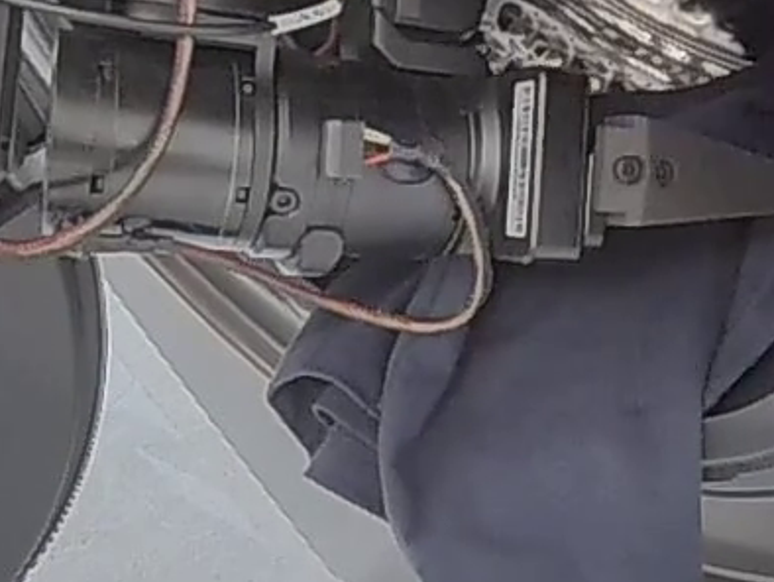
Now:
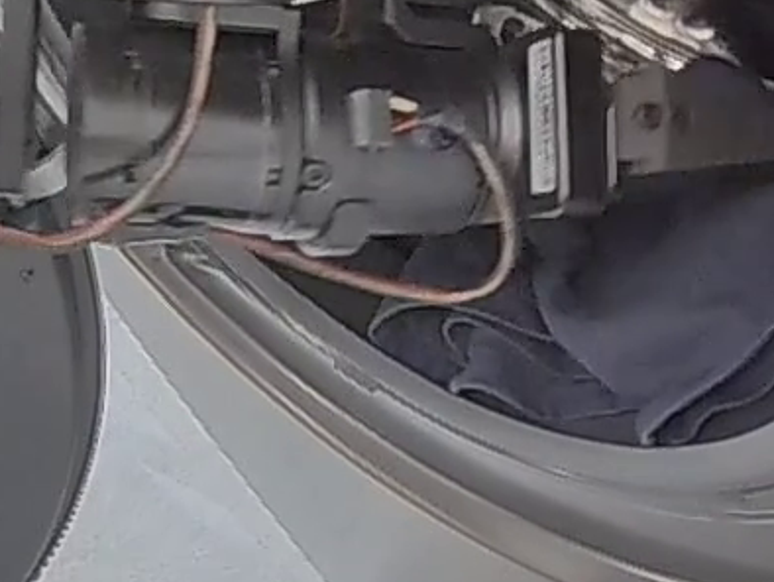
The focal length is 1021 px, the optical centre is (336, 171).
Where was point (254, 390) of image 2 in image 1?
[252, 372]
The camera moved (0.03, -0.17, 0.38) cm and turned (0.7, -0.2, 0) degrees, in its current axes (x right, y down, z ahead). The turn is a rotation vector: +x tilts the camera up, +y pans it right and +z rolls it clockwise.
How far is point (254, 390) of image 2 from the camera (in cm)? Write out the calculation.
Same point in image 1: (252, 372)
Lens distortion: small
Without the rotation = (252, 372) rotated by (-0.7, 0.2, 0) degrees = (255, 385)
Shift in y = 385 - 390 = -5 px, too small to triangulate
Depth by eye ≈ 47.4 cm
